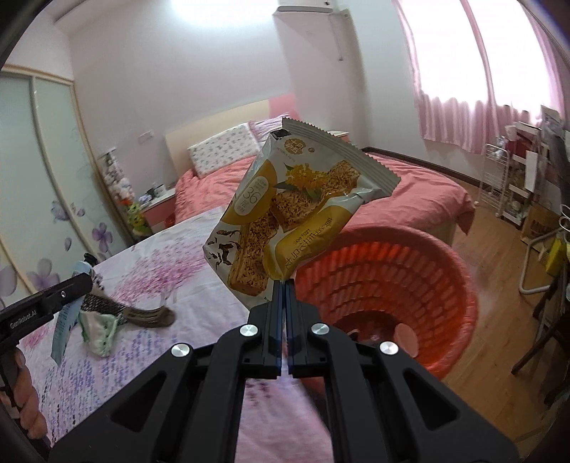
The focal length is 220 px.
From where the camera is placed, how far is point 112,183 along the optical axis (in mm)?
1602

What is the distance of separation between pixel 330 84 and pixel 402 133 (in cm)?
106.1

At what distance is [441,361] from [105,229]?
229.0 cm

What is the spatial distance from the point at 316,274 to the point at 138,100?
2360 millimetres

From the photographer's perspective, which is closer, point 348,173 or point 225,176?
point 348,173

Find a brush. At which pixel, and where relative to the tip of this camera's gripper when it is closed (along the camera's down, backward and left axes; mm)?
(142, 313), offset (81, -125, 209)

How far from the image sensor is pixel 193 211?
4.110ft

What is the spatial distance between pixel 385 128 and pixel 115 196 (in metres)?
3.193

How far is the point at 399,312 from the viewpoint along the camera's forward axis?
14.38 inches

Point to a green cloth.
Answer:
(102, 329)

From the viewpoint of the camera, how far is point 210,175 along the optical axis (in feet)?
5.846

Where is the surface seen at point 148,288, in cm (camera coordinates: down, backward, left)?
(9.4, -31.5, 23.5)

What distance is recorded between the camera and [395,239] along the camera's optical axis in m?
0.314

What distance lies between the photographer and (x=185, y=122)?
1837mm

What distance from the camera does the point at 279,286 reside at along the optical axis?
0.110 metres

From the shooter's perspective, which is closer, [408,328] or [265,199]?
[265,199]

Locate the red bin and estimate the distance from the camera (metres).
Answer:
(388,285), 0.363 metres

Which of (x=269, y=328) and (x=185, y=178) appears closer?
(x=269, y=328)

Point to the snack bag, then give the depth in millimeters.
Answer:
[295, 217], 129 millimeters

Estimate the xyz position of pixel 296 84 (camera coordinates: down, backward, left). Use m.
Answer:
(-1.681, -2.079, -0.130)

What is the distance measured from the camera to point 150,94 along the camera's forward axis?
1542mm
